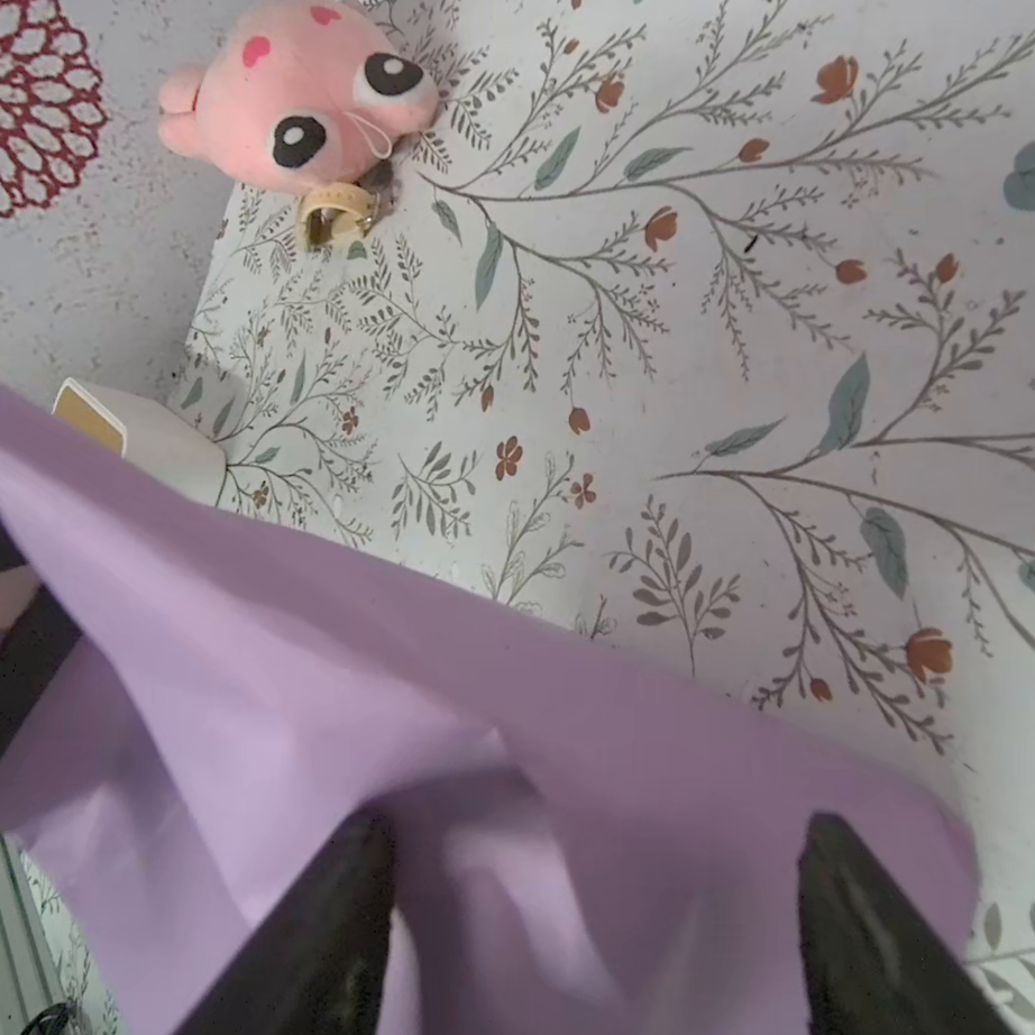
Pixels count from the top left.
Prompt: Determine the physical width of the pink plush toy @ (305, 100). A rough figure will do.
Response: The estimated width of the pink plush toy @ (305, 100) is 11 cm.

